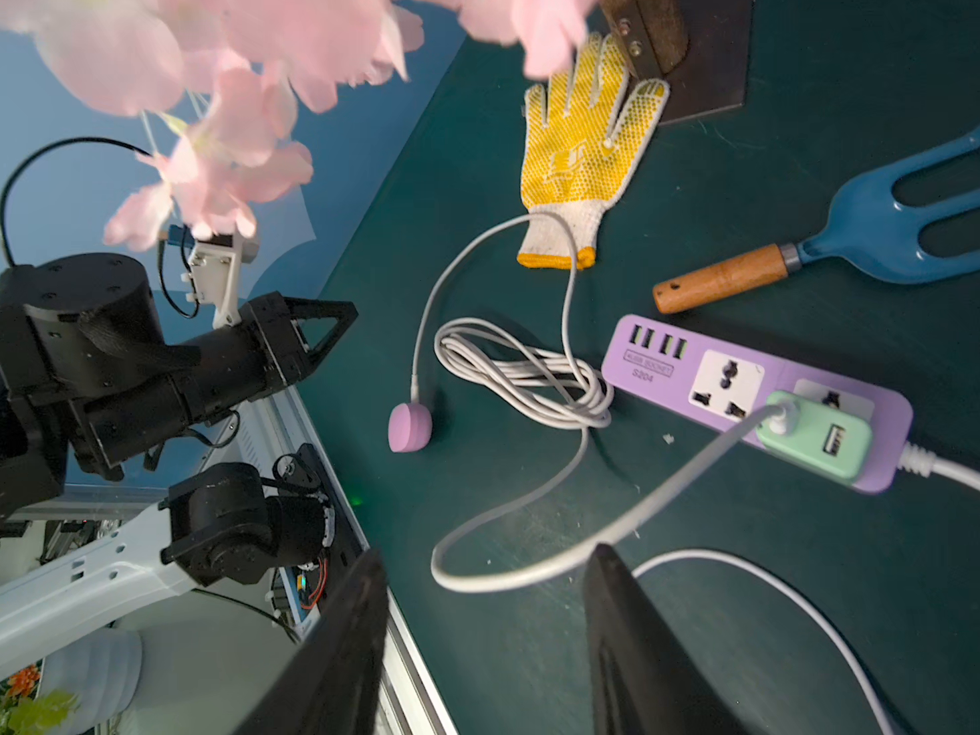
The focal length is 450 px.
Ignoring left-right and up-down, how far ahead of the fingers along the gripper's pointing direction is the lilac case seen at (693,373)? [inches] About 7.1 inches, forward only.
Tell me the up/down offset of the yellow glove seen at (586,148) relative to the end effector's line of sight in the wrist image. [inches] Estimate: 1.4 inches up.
Is the plug seen at (813,435) or the wooden handle seen at (751,270) nearer my end effector? The plug is closer.
